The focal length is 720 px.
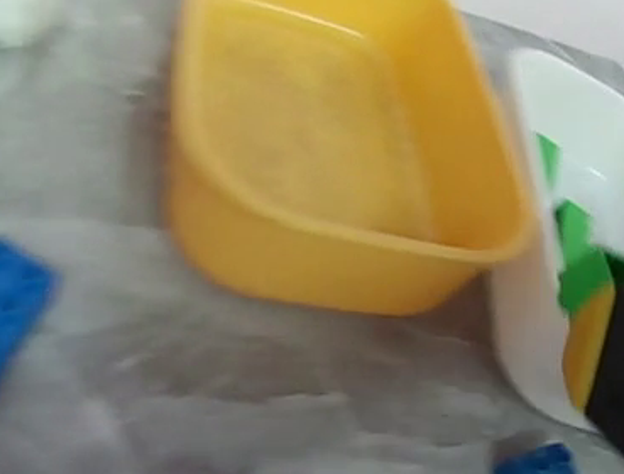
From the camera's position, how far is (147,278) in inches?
11.26

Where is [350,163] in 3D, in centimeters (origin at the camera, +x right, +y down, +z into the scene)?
(2.0, -3.9, 37.6)

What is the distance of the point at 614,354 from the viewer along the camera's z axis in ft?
0.555

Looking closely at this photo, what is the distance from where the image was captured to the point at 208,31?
39.5 centimetres

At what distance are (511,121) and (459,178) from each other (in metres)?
0.046

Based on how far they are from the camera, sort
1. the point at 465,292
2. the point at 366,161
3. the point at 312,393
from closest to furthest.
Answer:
the point at 312,393, the point at 465,292, the point at 366,161

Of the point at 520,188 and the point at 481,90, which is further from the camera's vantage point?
the point at 481,90

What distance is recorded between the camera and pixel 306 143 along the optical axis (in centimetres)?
37.2

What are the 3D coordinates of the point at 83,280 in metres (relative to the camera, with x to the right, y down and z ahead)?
(-0.092, 0.015, 0.273)

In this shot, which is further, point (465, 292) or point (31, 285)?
point (465, 292)

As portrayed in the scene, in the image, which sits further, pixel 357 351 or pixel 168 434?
pixel 357 351

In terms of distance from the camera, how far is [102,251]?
0.285 m

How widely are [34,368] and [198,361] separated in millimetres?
66

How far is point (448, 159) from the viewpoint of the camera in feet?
1.224

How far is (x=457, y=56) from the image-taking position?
1.278 feet

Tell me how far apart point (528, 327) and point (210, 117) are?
0.605 ft

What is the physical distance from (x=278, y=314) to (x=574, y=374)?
0.146m

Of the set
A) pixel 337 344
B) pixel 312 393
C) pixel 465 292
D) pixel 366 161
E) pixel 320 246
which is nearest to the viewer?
pixel 320 246

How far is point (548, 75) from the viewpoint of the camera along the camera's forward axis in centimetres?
43.6

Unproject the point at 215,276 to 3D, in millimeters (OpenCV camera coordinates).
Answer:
(-39, 16, 288)

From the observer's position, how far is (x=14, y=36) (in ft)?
1.059

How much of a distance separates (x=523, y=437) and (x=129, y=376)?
18.2 cm

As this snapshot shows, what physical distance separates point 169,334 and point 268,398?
46 mm
